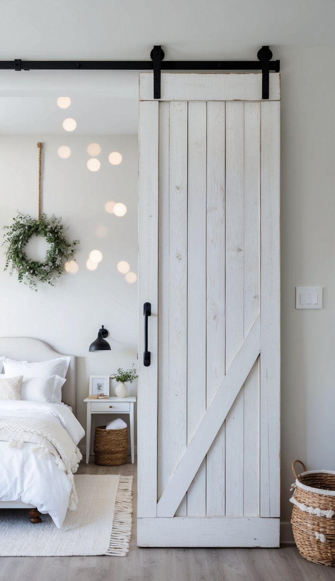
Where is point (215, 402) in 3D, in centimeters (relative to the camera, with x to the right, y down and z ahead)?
(24, 58, 251)

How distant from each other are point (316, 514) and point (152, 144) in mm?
1962

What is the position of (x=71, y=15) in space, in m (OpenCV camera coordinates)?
(-0.47, -1.35, 2.41)

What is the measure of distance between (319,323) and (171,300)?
0.82 meters

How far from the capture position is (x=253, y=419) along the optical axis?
2.53m

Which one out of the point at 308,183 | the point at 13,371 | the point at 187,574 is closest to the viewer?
the point at 187,574

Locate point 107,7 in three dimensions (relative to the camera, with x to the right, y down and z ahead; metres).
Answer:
(-0.29, -1.36, 2.36)

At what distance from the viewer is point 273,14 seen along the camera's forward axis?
2400mm

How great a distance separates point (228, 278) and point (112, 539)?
1.53m

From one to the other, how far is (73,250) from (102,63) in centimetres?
209

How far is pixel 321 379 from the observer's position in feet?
8.66

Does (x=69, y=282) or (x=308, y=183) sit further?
(x=69, y=282)

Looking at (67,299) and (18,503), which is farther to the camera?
(67,299)

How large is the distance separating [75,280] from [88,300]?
22 cm

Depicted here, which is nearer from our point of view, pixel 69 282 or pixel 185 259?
pixel 185 259

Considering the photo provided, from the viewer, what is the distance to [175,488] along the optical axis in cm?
249

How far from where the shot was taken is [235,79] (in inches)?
100.0

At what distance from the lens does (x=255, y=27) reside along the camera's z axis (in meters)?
2.48

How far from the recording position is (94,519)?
9.63 ft

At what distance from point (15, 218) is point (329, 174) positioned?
2915 millimetres

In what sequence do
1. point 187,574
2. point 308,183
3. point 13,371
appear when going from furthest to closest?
1. point 13,371
2. point 308,183
3. point 187,574

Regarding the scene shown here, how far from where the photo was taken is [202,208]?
2.55 m

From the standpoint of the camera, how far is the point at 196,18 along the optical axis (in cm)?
242
